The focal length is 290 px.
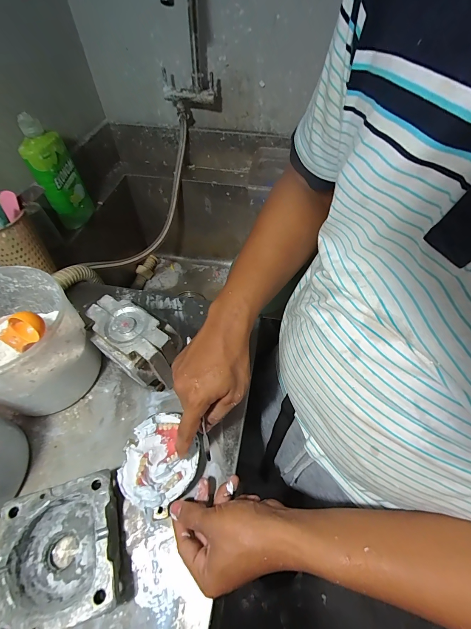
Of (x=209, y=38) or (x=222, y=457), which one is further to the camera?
(x=209, y=38)

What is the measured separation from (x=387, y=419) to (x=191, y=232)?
83.4cm

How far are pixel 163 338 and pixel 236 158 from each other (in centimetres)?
63.4

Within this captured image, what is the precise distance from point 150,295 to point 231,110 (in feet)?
1.81

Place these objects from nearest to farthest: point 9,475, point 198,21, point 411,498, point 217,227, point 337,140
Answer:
1. point 411,498
2. point 337,140
3. point 9,475
4. point 198,21
5. point 217,227

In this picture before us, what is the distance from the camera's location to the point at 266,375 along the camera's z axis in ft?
1.65

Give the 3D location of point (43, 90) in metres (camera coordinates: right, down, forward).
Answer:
(-0.452, -0.529, 0.679)

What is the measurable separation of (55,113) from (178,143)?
1.101ft

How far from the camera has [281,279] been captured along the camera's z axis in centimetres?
38.7

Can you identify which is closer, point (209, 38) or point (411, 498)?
point (411, 498)

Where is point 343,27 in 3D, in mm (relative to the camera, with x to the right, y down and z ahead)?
(95, -253, 253)

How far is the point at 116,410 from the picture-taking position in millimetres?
428

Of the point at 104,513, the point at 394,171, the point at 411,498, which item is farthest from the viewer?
the point at 104,513

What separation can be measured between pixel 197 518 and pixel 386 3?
45.8 cm

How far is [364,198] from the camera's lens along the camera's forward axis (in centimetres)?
22.8

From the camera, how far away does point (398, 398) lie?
0.23m

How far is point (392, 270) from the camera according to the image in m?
0.22

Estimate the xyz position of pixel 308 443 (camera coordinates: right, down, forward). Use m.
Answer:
(0.092, 0.163, 0.362)

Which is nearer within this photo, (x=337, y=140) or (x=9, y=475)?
(x=337, y=140)

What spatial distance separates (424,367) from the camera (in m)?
0.21

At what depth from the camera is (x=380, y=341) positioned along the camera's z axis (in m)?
0.23

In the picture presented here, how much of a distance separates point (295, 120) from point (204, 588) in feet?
2.98

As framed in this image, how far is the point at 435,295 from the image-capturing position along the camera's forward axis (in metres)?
0.20
